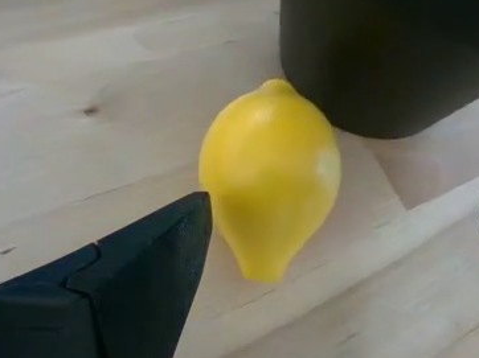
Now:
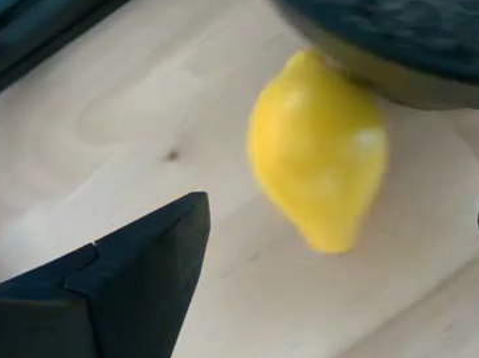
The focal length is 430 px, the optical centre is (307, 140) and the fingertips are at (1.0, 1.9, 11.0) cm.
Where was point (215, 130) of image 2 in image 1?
[147, 99]
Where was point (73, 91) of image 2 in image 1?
out of view
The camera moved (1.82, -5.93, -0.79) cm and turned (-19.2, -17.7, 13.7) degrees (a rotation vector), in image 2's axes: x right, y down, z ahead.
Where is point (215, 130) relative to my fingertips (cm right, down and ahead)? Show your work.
Same point in image 1: (147, 99)
Lens distortion: small
With the camera's turn undone = (147, 99) rotated by (19.2, 17.7, -13.7) degrees = (257, -23)
Disparity in y = -23 - 130 = -153 px
Pixels from centre = -23 - 140 = -163 px
Depth = (focal length * move down - pixels from centre * move ahead) / disparity = (430 * (-5.93) - (-163) * (-0.79)) / (-153) = (-2549.9 - 128.77) / (-153) = -2678.67 / (-153) = 17.5 cm
Right of the camera = (x - centre x) * depth / focal length = (215 - 307) * 17.5 / 430 = -3.7 cm
Down from the camera = (y - centre y) * depth / focal length = (130 - 140) * 17.5 / 430 = -0.4 cm
From the fingertips = (right, down, depth) - fingertips = (-3.7, -0.4, 17.5) - (1.0, 1.9, 11.0) = (-4.7, -2.3, 6.5) cm
Would closing now pinch that exact spot? no
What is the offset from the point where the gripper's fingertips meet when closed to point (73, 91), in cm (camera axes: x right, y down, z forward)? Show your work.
Same point in image 1: out of view, so can't triangulate
Depth by eye ≈ 18.9 cm
Right of the camera = (x - centre x) * depth / focal length = (73 - 307) * 18.9 / 430 = -10.3 cm
Down from the camera = (y - centre y) * depth / focal length = (91 - 140) * 18.9 / 430 = -2.2 cm
From the fingertips = (right, down, depth) - fingertips = (-10.3, -2.2, 18.9) - (1.0, 1.9, 11.0) = (-11.3, -4.1, 7.9) cm
Would closing now pinch that exact spot? no
